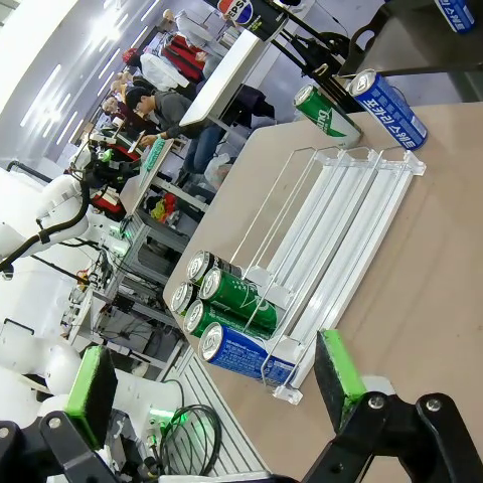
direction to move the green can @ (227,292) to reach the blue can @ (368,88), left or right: right
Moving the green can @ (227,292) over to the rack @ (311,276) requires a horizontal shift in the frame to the right.
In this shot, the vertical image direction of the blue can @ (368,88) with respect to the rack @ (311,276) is up.
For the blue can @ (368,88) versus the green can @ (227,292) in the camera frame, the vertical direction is up.
